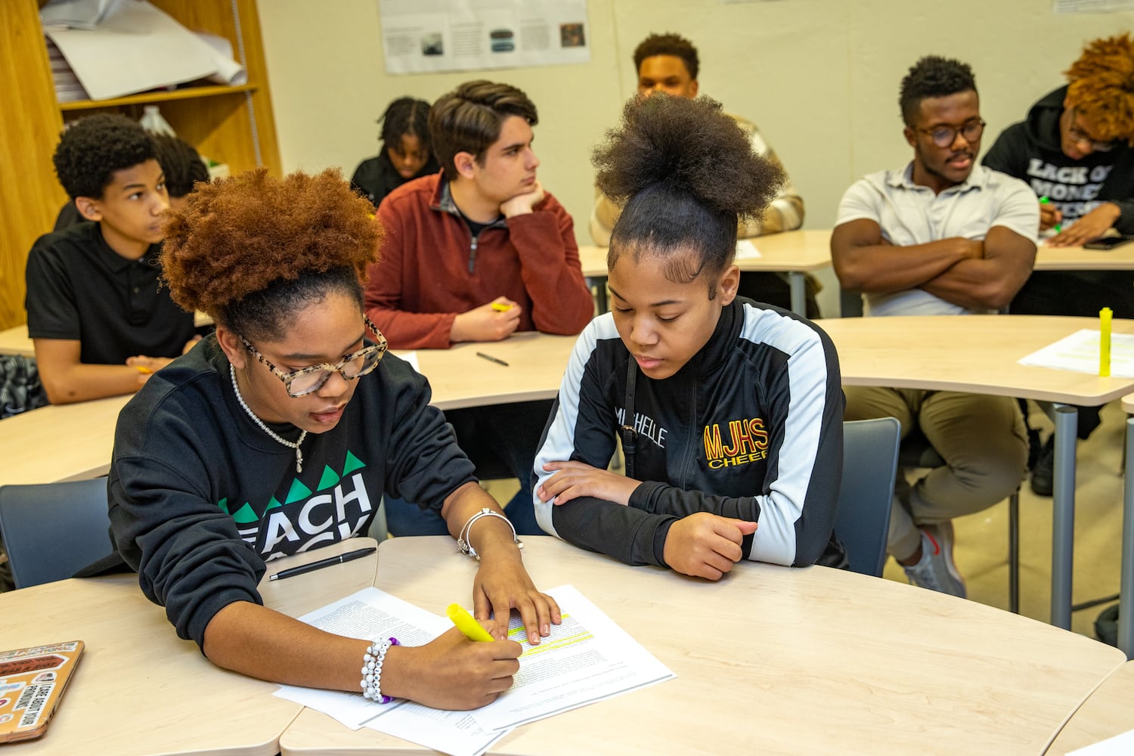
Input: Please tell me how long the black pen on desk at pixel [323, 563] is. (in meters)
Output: About 0.14 metres
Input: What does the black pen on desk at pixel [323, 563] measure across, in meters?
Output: About 0.01 metres
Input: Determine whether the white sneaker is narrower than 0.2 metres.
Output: Yep
